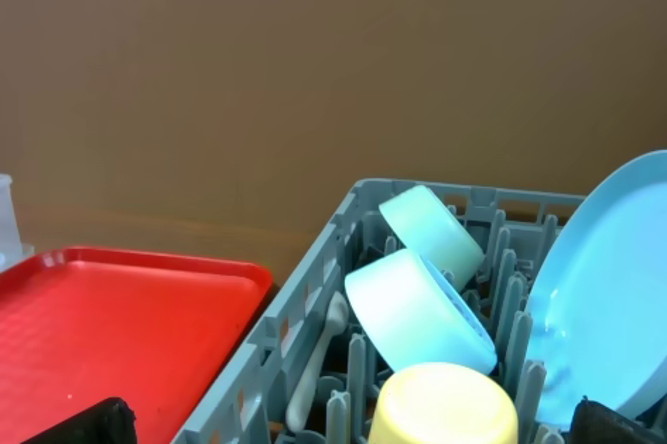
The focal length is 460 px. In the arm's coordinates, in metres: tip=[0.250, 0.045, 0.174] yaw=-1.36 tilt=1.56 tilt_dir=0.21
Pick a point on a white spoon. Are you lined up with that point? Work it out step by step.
White spoon: at (311, 371)
Going straight down, the gripper lands: below the picture
Gap right in the picture ≈ -0.026 m
Gap up in the picture ≈ 0.201 m
Picture right, in the arm's axes = (cos(yaw), sin(yaw)) = (cos(-1.36), sin(-1.36)) = (0.209, -0.978)
Picture up, in the arm's axes = (-sin(yaw), cos(yaw)) = (0.978, 0.209)
Move = gap right × picture right + gap up × picture up = -0.026 × (0.209, -0.978) + 0.201 × (0.978, 0.209) = (0.191, 0.067) m
Goal = tip + move = (0.250, 0.045) + (0.191, 0.067) = (0.441, 0.112) m
Length of the move = √(0.191² + 0.067²) = 0.202 m
Lined up (within 0.02 m)? 0.202 ≥ 0.02, so no
